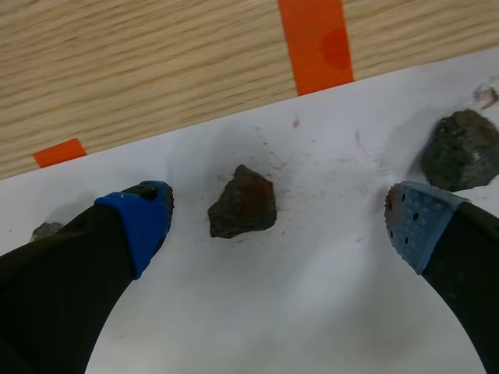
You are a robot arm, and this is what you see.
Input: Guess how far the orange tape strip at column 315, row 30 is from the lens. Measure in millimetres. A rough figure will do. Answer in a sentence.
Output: The estimated depth of the orange tape strip at column 315, row 30 from the camera is 101mm.
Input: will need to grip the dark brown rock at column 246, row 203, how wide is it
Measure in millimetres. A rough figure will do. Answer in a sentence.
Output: To grasp the dark brown rock at column 246, row 203, the gripper must open about 22mm.
